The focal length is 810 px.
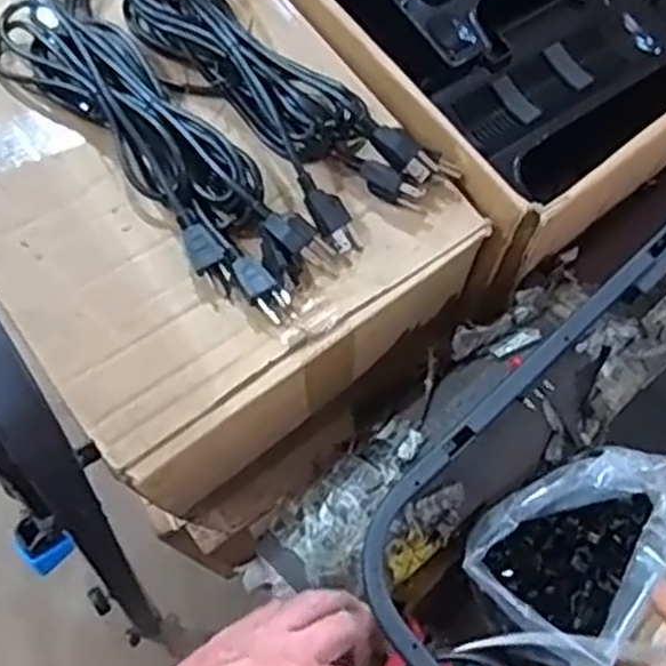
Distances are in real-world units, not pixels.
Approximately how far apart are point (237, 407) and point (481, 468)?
0.645 ft

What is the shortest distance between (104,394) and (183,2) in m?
0.347

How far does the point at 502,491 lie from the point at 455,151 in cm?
27.7

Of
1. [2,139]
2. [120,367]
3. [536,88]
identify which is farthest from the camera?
[536,88]

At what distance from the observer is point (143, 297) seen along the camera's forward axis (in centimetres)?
61.8

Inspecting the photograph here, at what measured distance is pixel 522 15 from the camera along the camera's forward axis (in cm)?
78.3

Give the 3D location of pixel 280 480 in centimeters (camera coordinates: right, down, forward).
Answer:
(-5.2, 14.7, 81.6)

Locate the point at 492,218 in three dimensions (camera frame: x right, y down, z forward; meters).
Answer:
(0.126, -0.090, 0.627)

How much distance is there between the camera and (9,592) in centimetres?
134.5

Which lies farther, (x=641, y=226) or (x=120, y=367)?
(x=641, y=226)

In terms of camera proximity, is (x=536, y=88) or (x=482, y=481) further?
(x=536, y=88)

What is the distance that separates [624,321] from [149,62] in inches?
18.16

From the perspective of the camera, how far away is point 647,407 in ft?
2.777

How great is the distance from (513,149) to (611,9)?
0.201 m

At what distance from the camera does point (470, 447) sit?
0.611 m

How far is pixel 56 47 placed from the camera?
0.678m

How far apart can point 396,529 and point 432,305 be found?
204 millimetres

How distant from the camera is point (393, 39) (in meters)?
0.734

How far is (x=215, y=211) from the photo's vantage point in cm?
64.4

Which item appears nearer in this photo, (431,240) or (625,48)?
(431,240)

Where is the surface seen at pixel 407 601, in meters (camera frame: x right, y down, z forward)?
(0.072, 0.259, 0.791)

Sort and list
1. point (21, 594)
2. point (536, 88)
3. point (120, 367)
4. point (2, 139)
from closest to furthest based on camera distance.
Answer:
point (120, 367) < point (2, 139) < point (536, 88) < point (21, 594)

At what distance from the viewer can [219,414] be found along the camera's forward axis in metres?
0.580
